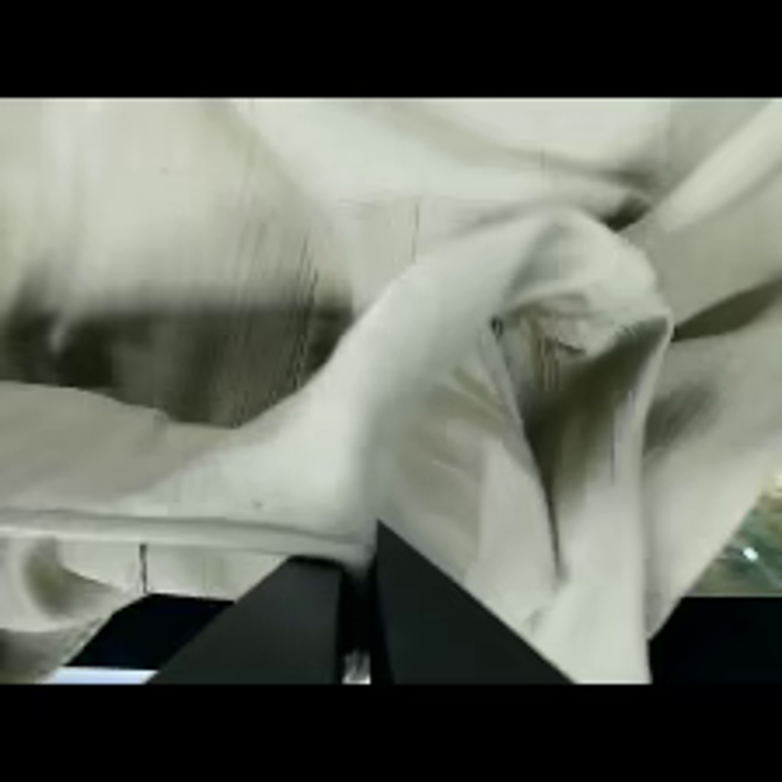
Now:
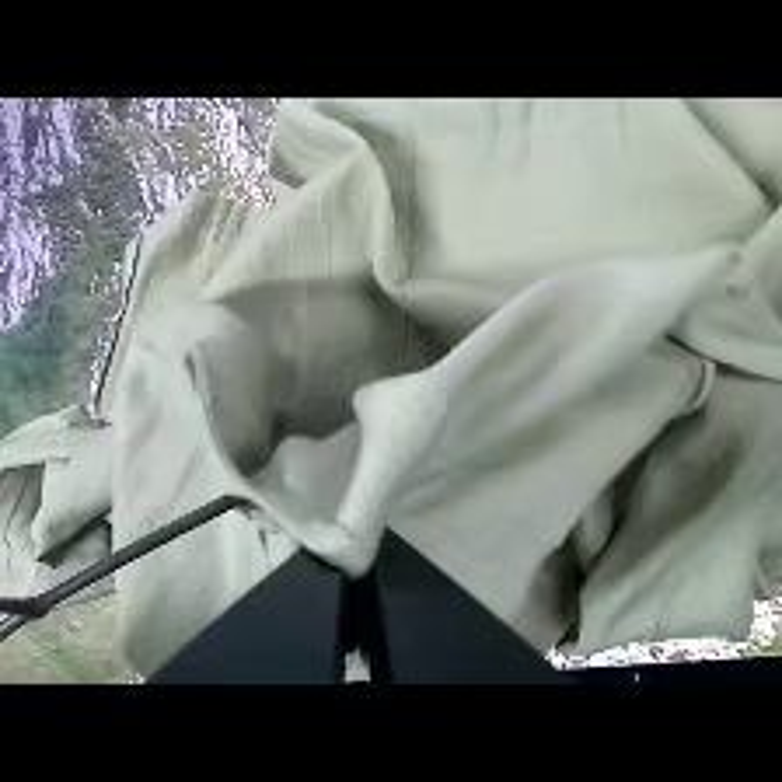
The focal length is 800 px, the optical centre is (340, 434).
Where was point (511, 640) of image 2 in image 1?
on the gripper
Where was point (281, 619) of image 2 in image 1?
on the gripper
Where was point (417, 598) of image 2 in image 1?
on the gripper
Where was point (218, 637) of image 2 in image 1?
on the gripper
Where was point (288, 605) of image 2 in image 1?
on the gripper
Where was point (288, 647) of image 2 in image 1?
on the gripper
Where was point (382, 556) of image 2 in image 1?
on the gripper
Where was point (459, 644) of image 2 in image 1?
on the gripper
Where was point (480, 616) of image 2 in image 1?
on the gripper
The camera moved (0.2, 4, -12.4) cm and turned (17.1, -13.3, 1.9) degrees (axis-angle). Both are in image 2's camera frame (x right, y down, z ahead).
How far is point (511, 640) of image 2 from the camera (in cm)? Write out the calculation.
In image 1: it moves with the camera, so can't triangulate
Depth: about 10.9 cm
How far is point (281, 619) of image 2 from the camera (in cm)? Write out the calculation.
In image 1: it moves with the camera, so can't triangulate
Depth: about 11.5 cm
